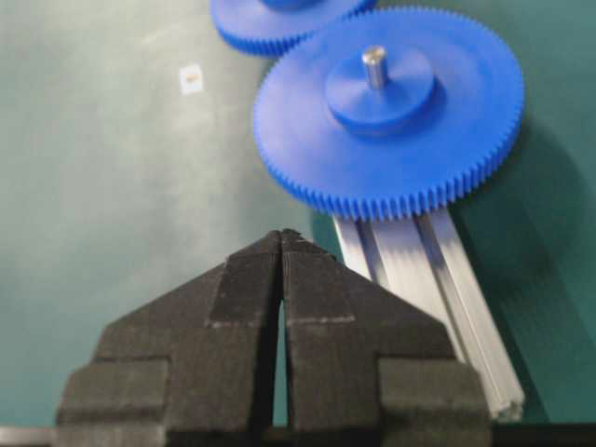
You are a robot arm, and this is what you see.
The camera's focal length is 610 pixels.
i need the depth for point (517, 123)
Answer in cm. ~31.0 cm.
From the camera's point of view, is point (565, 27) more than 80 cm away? No.
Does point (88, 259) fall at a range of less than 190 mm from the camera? No.
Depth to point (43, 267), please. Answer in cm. ~40.4 cm.
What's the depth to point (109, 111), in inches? ~18.9 in.
